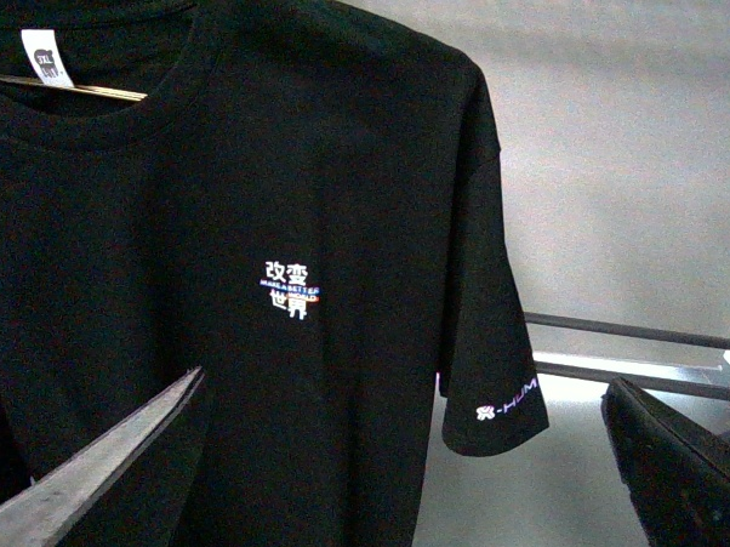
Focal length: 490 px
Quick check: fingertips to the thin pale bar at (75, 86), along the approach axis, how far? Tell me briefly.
The thin pale bar at (75, 86) is 8.2 inches ahead.

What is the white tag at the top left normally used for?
It is normally used to show a garment's size and brand.

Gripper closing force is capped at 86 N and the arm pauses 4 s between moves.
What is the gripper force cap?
The gripper closing force is capped at 86 N.

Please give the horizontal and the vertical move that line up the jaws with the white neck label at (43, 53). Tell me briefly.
Shift 7.0 inches to the left and 2.0 inches up.

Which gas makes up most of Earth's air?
Nitrogen

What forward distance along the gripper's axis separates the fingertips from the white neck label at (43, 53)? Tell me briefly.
8.1 inches ahead.

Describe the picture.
A black short-sleeved T-shirt with small printed lettering on its chest and sleeve hangs in front of a grey background with horizontal rails, with dark gripper fingers at the lower edges.

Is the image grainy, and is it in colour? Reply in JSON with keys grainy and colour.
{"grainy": true, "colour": true}

